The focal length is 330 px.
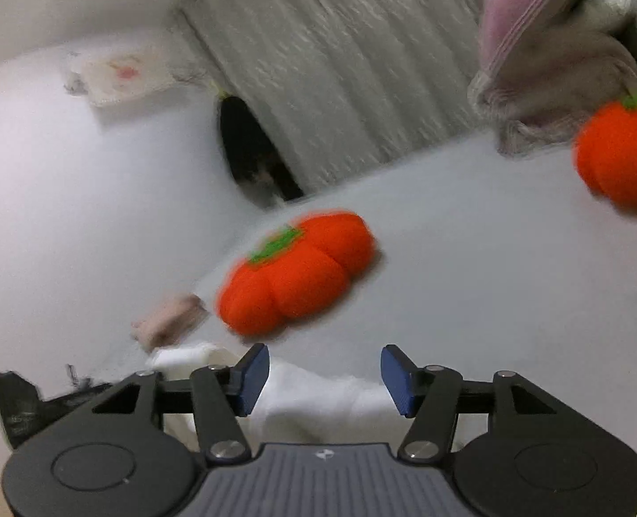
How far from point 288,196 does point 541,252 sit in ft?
8.643

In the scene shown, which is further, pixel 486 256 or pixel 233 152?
pixel 233 152

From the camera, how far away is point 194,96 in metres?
2.518

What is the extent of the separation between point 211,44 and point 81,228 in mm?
1968

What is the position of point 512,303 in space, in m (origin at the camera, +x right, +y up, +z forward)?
(0.230, -0.051, 0.341)

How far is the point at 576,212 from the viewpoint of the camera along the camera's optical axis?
1.312 feet

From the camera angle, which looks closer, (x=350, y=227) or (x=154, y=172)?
(x=350, y=227)

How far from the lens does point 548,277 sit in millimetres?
337

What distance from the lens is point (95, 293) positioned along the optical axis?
1.652m

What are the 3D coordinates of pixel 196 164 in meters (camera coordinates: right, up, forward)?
(-0.968, 0.754, 2.440)

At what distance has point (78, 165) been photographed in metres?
1.662

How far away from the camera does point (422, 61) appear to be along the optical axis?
1.904 metres

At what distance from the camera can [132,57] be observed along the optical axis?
1.975 metres

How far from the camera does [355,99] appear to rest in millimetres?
2276

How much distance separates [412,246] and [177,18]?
3.273 metres

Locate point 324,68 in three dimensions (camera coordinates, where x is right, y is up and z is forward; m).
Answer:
(0.038, 1.449, 2.222)

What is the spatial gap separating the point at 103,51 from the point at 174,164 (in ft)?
3.870

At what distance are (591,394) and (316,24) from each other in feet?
8.691

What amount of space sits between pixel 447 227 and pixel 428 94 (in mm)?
1842

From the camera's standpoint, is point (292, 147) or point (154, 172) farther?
point (292, 147)

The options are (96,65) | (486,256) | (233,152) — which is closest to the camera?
(486,256)

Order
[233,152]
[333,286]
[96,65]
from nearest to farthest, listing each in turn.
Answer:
1. [333,286]
2. [96,65]
3. [233,152]

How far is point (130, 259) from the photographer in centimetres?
188.5
